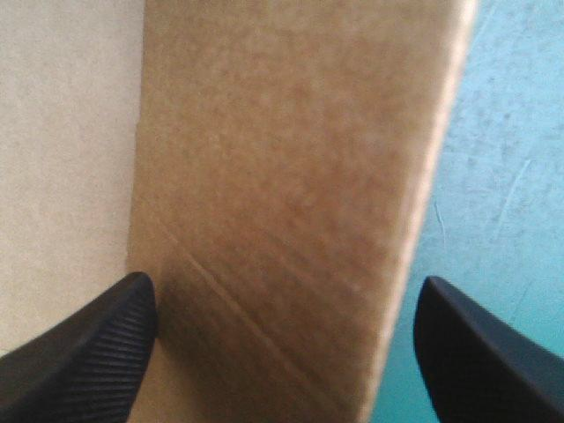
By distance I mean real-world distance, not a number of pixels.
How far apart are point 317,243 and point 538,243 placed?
133 mm

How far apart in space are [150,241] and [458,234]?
114mm

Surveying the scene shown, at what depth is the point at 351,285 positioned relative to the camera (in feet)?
0.218

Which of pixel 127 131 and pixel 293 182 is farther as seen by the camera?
pixel 127 131

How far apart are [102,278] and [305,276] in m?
0.130

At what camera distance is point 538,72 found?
0.155m

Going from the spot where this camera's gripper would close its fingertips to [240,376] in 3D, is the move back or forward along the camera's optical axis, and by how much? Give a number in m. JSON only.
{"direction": "back", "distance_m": 0.029}

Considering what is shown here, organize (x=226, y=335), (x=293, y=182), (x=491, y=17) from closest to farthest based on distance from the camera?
(x=293, y=182)
(x=226, y=335)
(x=491, y=17)

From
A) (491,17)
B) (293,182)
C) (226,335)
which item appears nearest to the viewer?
(293,182)

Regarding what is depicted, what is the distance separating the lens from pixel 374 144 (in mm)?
63

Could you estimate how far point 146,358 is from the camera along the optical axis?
0.377ft

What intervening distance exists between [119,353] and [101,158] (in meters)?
0.090

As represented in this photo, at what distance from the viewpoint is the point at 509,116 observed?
15.8 cm

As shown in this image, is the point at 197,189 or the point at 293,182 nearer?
the point at 293,182

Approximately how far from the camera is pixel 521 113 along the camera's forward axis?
15.8 centimetres

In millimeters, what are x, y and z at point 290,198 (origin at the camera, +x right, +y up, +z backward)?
(2, -1, -78)

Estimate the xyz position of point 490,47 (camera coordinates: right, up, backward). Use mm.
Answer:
(73, 50, -154)

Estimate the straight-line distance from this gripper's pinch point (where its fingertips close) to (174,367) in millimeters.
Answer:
36

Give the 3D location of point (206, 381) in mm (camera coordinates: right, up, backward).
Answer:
(-18, -46, -107)

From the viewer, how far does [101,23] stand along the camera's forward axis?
156 millimetres

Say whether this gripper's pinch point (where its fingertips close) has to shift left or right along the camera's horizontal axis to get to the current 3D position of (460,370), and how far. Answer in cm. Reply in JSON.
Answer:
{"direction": "right", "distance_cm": 3.8}

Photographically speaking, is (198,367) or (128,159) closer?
(198,367)

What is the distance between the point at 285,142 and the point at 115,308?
54 mm

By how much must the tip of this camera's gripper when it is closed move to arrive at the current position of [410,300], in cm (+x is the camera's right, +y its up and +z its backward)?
(5.1, -1.2, -5.3)

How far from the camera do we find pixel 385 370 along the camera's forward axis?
7.19 inches

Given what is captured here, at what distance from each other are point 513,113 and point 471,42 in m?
0.030

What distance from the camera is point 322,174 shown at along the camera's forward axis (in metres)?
0.071
